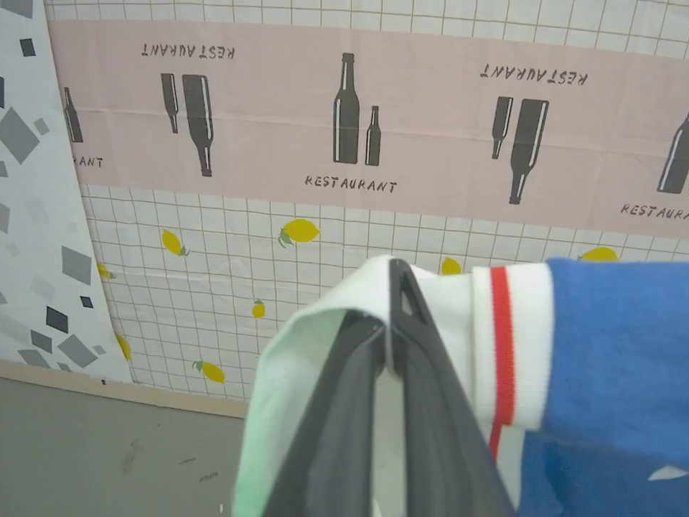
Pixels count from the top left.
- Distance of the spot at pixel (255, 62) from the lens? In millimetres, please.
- approx. 597 mm
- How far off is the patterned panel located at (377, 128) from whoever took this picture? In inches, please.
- approx. 24 in
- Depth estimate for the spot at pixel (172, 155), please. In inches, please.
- approx. 27 in
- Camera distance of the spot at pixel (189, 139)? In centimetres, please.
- approx. 67 cm
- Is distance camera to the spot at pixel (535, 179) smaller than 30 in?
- yes
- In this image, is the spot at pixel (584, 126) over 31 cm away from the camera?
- yes
